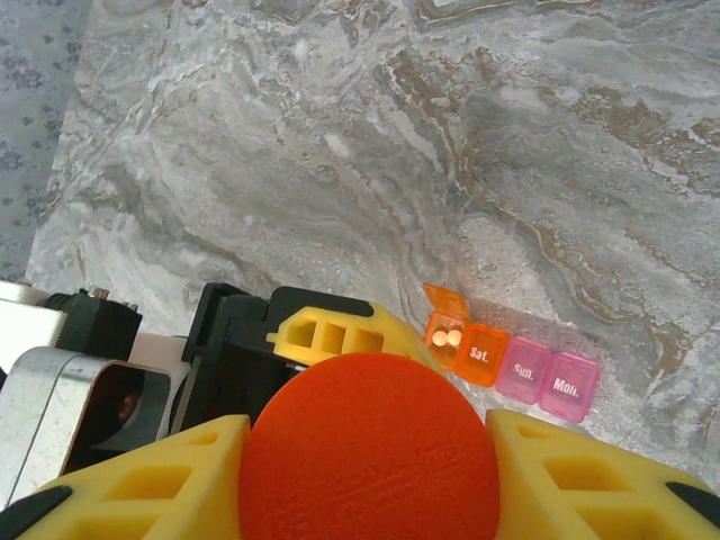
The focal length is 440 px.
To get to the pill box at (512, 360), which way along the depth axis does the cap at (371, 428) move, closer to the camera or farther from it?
farther
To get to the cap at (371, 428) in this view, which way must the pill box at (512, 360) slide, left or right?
left
